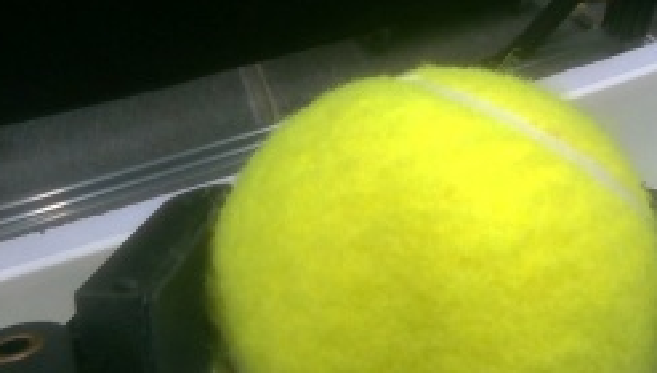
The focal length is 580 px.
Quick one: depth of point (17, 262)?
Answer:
14.3 cm
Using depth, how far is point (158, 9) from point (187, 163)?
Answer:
30.8 cm
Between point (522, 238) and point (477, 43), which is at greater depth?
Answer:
Point (477, 43)
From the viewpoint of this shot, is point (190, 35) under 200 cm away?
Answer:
Yes
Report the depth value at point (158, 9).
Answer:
101.9 cm
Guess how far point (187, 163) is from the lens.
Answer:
118.5 cm
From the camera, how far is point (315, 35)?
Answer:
116.3 cm
